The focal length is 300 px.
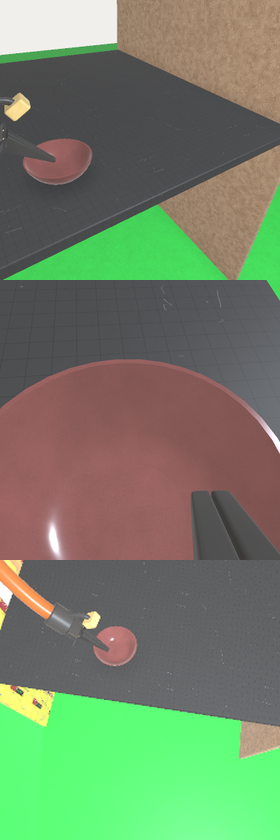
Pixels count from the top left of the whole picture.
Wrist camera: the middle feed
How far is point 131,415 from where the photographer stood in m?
0.176

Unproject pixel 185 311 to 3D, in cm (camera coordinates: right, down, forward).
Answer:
(4.2, -9.9, 26.7)

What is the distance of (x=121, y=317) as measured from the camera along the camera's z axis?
0.259 metres

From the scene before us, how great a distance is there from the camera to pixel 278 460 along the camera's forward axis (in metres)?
0.132

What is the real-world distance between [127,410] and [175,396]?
29 mm

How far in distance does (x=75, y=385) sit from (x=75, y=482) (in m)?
0.054

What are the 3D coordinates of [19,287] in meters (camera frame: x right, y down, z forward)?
(-0.110, -0.121, 0.278)

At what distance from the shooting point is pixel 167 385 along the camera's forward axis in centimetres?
16.7

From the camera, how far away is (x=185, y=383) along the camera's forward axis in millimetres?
162

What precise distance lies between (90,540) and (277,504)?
0.092m

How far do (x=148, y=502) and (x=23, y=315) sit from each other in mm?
193

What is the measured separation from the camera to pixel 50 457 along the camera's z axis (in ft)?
0.533

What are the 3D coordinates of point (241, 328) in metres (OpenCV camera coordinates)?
(0.089, -0.081, 0.256)

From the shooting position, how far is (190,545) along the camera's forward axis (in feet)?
0.488

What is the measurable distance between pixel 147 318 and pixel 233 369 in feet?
0.290

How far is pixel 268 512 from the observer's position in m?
0.131

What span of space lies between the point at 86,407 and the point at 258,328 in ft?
0.580

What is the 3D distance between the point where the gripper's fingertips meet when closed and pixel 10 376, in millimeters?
172

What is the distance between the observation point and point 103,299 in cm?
27.3
